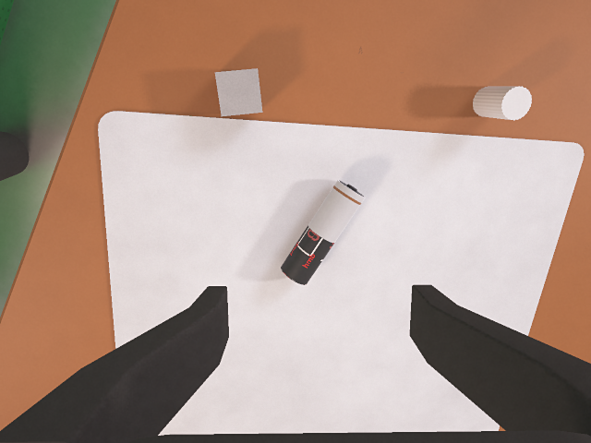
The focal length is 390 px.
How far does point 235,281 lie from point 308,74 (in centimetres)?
14.4

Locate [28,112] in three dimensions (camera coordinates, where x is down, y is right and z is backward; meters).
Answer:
(-0.219, -0.534, -0.776)

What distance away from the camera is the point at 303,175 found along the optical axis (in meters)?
0.25

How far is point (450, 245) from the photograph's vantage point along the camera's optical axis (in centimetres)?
28.4

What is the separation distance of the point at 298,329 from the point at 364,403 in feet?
0.31

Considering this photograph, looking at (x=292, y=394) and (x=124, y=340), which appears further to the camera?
(x=292, y=394)

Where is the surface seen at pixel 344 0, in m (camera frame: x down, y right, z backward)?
(-0.127, 0.028, -0.223)

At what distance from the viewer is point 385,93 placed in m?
0.24

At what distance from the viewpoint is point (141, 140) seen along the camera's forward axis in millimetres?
230

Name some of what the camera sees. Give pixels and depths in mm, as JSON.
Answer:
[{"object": "cap", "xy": [502, 101], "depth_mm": 225}, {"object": "battery", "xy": [322, 233], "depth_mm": 244}, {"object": "cube", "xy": [238, 92], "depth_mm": 209}]

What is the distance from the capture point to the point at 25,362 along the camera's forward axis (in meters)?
0.27

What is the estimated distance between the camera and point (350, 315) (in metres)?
0.29

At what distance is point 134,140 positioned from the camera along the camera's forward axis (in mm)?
230

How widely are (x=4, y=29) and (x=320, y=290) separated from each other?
823 mm

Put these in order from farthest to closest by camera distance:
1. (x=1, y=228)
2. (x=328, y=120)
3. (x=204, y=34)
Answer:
1. (x=1, y=228)
2. (x=328, y=120)
3. (x=204, y=34)

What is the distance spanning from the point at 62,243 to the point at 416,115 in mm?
240

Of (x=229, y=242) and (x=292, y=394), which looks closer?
(x=229, y=242)

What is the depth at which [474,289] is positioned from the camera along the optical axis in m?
0.30
